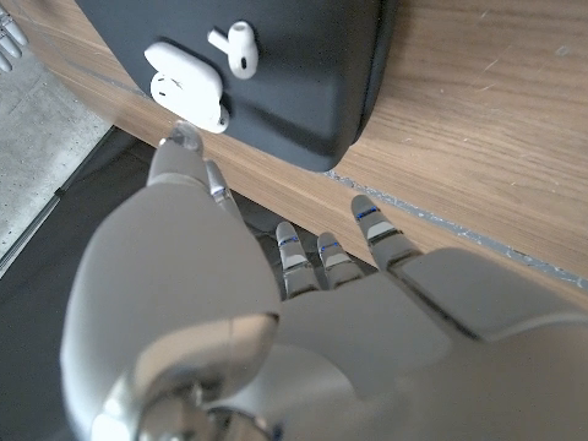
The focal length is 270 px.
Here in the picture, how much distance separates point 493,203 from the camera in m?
0.275

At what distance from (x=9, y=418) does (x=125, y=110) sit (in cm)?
78.2

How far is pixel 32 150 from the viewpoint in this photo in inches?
28.07

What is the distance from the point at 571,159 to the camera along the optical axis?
0.684ft

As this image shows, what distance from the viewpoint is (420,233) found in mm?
380

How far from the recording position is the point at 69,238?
2.391 feet

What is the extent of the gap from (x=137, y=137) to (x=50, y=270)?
44.7cm

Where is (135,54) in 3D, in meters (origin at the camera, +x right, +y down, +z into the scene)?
(-0.132, -0.127, 0.211)

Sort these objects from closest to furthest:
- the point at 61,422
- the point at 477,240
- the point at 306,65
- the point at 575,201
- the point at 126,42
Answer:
the point at 306,65
the point at 126,42
the point at 575,201
the point at 477,240
the point at 61,422

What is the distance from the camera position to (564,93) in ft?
0.585

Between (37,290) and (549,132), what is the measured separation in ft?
3.462

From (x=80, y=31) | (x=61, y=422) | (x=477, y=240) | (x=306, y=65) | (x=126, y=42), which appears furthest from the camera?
(x=61, y=422)

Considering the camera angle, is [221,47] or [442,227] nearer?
[221,47]

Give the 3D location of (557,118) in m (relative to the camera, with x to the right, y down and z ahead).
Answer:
(0.152, -0.055, 0.190)

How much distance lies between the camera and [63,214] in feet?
2.503

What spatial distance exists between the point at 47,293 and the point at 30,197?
0.298 meters

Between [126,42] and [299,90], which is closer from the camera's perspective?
[299,90]

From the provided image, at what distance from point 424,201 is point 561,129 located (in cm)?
13.2

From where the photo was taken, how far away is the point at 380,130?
0.869 ft

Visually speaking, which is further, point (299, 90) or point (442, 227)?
point (442, 227)

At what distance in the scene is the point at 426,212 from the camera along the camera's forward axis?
33.7 cm

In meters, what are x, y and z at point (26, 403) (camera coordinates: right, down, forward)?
(-0.686, 0.434, 0.588)

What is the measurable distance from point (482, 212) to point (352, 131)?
0.568ft
